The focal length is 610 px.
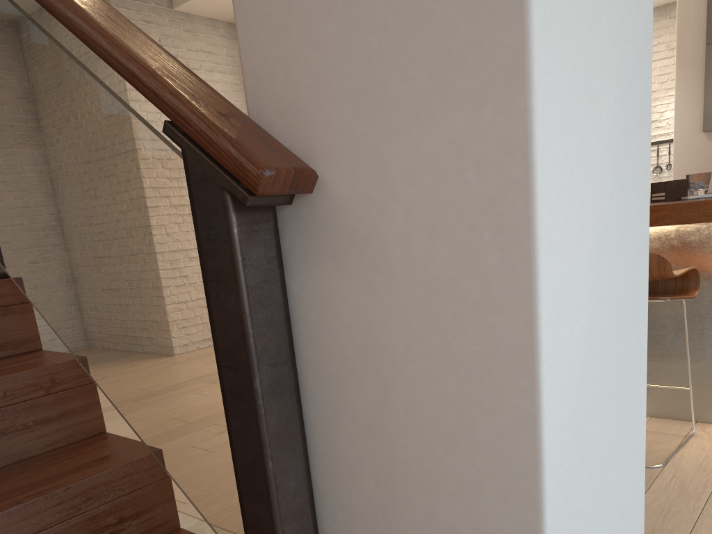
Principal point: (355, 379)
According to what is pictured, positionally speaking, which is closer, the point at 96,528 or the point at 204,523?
the point at 96,528

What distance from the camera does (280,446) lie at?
95cm

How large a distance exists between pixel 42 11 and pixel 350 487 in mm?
6027

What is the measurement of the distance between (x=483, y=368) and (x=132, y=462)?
32.0 inches

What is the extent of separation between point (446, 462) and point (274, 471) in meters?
0.28

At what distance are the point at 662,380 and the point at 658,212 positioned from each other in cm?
83

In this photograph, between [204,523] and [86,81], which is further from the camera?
[204,523]

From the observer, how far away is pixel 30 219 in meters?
1.31

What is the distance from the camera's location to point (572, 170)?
730mm

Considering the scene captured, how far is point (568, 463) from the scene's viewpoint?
0.80 m

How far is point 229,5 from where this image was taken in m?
5.04

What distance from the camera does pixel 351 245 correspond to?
840mm

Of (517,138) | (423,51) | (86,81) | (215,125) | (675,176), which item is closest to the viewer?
(517,138)

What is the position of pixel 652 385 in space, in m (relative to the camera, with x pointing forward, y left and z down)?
(2.49, -1.22, 0.02)

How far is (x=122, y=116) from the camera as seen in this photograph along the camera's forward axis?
1.00m

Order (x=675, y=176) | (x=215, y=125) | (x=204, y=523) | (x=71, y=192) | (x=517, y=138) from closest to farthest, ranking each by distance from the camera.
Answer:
(x=517, y=138)
(x=215, y=125)
(x=71, y=192)
(x=204, y=523)
(x=675, y=176)

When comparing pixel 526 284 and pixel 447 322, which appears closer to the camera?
pixel 526 284

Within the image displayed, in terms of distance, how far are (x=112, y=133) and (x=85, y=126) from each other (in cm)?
9

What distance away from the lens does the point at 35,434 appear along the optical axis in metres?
1.34

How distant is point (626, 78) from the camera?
85 cm

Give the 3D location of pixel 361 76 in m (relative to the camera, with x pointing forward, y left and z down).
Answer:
(0.76, -0.01, -0.38)

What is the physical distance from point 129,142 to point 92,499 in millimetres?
671

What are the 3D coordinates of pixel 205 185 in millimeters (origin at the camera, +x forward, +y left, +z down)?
(858, 213, -276)
